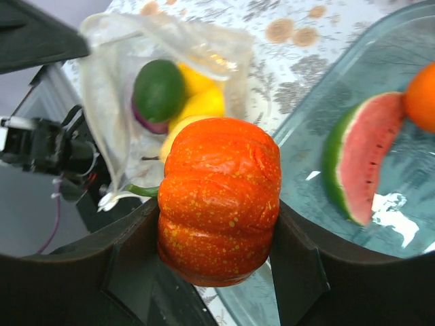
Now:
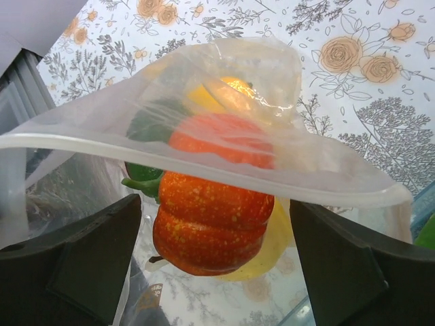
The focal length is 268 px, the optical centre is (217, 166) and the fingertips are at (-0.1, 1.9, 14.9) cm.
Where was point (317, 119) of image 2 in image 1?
[265, 75]
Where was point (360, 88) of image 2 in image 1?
[292, 51]
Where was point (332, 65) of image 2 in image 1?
[274, 38]
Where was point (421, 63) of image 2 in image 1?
[329, 30]
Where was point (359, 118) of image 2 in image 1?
[292, 71]
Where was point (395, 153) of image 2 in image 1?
[317, 90]
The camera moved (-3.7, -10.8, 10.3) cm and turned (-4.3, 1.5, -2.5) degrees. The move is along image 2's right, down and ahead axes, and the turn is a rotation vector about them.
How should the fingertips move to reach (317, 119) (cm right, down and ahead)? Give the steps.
In image 1: (265, 75)
Lens distortion: small
Corrected for the turn = (265, 75) rotated by (4.3, -1.5, 2.5) degrees = (264, 55)
Disparity in y = 55 - 119 = -64 px
Pixels from centre = 55 - 166 = -111 px
Depth = (focal length * move down - pixels from centre * move ahead) / disparity = (268 * (-10.8) - (-111) * 10.3) / (-64) = (-2894.4 - (-1143.3)) / (-64) = -1751.1 / (-64) = 27.4 cm
Right of the camera = (x - centre x) * depth / focal length = (317 - 217) * 27.4 / 268 = 10.2 cm
Down from the camera = (y - centre y) * depth / focal length = (119 - 166) * 27.4 / 268 = -4.8 cm
From the fingertips = (right, down, depth) - fingertips = (10.2, -4.8, 27.4) - (-0.1, 1.9, 14.9) = (10.3, -6.7, 12.5) cm
Between the fingers? no
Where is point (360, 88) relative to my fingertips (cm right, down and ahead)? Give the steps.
In image 1: (292, 51)
Lens distortion: small
Corrected for the turn = (292, 51) rotated by (4.3, -1.5, 2.5) degrees = (293, 31)
Disparity in x = 293 - 360 = -67 px
Pixels from centre = 293 - 217 = 76 px
Depth = (focal length * move right - pixels from centre * move ahead) / disparity = (268 * (-3.7) - 76 * 10.3) / (-67) = (-991.6 - 782.8) / (-67) = -1774.4 / (-67) = 26.5 cm
Right of the camera = (x - centre x) * depth / focal length = (360 - 217) * 26.5 / 268 = 14.1 cm
Down from the camera = (y - centre y) * depth / focal length = (88 - 166) * 26.5 / 268 = -7.7 cm
From the fingertips = (right, down, depth) - fingertips = (14.1, -7.7, 26.5) - (-0.1, 1.9, 14.9) = (14.2, -9.6, 11.6) cm
Between the fingers? no
